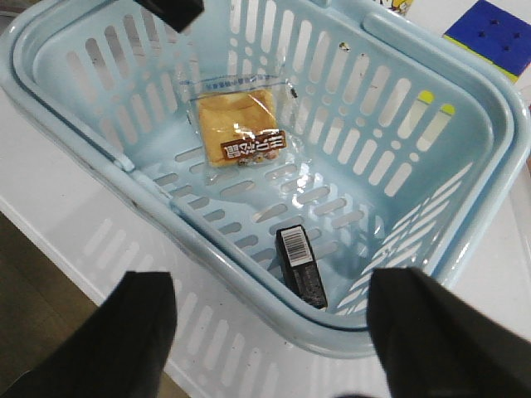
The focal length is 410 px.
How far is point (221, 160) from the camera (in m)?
0.401
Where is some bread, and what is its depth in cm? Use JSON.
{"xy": [241, 127], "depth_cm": 39.2}
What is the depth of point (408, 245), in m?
0.275
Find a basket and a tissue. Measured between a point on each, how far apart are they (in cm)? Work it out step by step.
Basket: at (464, 150), depth ≈ 30.6 cm
Tissue: at (300, 267), depth ≈ 33.6 cm
Offset in the image plane ≈ 15.1 cm
Depth offset = 33.6 - 30.6 = 3.0 cm
Distance = √(offset in the image plane² + depth offset²) = √(15.1² + 3.0²) = 15.4 cm
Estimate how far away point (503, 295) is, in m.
0.400
